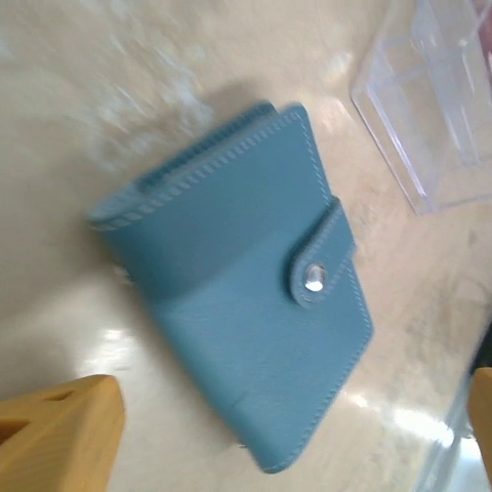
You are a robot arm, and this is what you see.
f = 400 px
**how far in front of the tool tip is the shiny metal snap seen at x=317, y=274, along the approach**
approx. 4.9 cm

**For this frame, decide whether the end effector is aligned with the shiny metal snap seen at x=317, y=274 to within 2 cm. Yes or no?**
yes

